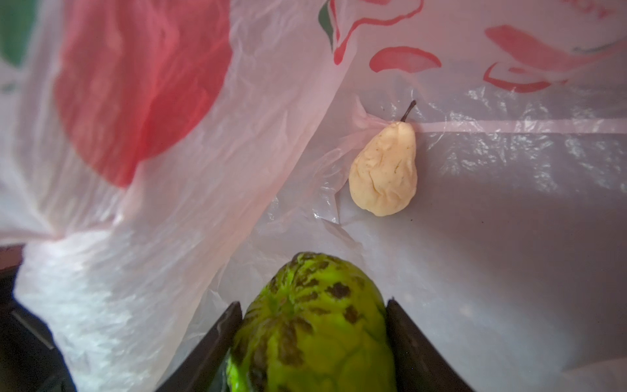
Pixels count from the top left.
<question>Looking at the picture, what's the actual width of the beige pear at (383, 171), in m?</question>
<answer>Roughly 0.064 m.</answer>
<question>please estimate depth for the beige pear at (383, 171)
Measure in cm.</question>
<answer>Roughly 21.5 cm.</answer>
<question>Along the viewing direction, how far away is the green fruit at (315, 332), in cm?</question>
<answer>Roughly 7.0 cm.</answer>
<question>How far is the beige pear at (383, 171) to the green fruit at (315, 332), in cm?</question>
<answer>Roughly 17.2 cm.</answer>
